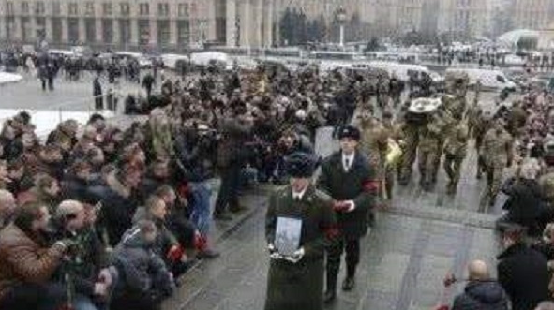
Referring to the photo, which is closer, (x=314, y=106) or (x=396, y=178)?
(x=396, y=178)

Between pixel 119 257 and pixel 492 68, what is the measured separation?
42.8m

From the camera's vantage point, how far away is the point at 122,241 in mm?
5493

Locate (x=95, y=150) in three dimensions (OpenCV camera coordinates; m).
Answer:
(-2.40, -0.07, 7.40)

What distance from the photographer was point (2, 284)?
4.59 meters

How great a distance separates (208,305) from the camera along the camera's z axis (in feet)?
19.2

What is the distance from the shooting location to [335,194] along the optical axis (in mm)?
5877

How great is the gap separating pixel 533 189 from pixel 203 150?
202 inches

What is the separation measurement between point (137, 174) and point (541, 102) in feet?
65.2

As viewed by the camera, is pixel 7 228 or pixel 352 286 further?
pixel 352 286

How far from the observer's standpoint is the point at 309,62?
46253mm

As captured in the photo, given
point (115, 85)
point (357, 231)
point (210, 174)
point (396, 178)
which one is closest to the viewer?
point (357, 231)

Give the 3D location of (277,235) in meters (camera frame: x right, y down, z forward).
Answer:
(0.01, 0.67, 4.70)

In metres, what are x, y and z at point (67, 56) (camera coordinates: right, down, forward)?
(-15.19, -7.16, 40.14)

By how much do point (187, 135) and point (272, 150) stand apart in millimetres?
1619

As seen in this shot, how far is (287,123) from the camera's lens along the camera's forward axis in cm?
1185

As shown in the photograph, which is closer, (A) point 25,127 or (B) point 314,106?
(A) point 25,127

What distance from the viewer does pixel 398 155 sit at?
10.1m

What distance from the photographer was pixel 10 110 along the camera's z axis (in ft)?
66.3

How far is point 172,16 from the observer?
77160mm

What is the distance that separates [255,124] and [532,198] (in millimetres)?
5284

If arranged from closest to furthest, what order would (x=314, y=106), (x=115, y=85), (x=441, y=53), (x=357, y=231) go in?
(x=357, y=231) → (x=314, y=106) → (x=115, y=85) → (x=441, y=53)

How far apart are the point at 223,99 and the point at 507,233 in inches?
359
